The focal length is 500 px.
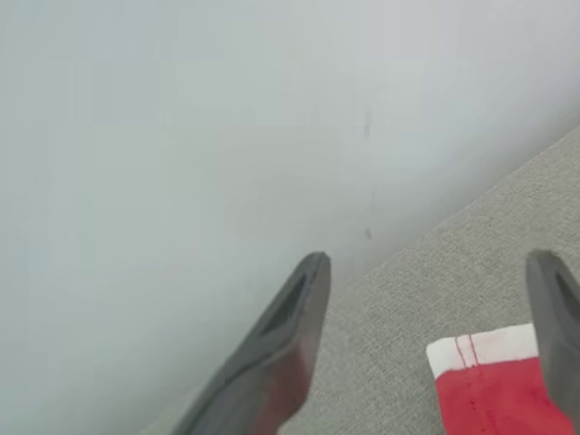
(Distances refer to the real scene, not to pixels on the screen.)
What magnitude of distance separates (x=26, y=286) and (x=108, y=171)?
83 millimetres

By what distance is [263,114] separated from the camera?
0.341 metres

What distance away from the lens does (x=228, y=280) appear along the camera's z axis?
38.0cm

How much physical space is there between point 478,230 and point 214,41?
0.188 metres

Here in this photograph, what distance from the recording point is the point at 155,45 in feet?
0.986

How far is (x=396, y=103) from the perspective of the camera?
1.246 feet

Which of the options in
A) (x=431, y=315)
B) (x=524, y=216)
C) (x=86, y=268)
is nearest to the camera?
(x=431, y=315)

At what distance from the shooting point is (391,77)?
0.368 meters

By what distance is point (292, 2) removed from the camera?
12.57 inches

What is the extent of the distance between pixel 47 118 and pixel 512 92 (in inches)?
13.90

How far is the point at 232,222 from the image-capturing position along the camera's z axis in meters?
0.363

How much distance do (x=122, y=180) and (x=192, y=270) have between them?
0.255 ft

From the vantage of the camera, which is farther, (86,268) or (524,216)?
(86,268)

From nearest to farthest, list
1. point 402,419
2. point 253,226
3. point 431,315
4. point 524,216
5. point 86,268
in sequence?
1. point 402,419
2. point 431,315
3. point 524,216
4. point 86,268
5. point 253,226

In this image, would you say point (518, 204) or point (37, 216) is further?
point (37, 216)

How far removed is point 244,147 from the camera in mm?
345

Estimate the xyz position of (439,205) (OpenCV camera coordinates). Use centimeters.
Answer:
(13.6, -1.2, 44.1)

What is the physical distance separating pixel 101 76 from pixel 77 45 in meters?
0.018

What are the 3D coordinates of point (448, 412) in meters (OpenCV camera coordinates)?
(0.055, 0.069, 0.164)

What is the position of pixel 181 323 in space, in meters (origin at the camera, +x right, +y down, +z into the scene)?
(-0.075, 0.076, 0.378)

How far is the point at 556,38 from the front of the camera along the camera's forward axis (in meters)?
0.420

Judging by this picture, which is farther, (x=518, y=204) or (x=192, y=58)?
(x=192, y=58)

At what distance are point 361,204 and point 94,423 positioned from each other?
0.250m
